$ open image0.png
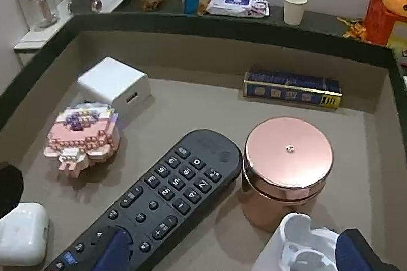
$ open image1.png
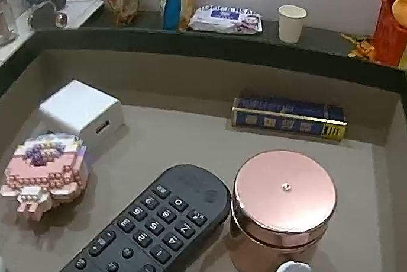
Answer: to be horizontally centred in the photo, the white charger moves right.
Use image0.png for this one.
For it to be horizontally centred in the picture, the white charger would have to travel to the right.
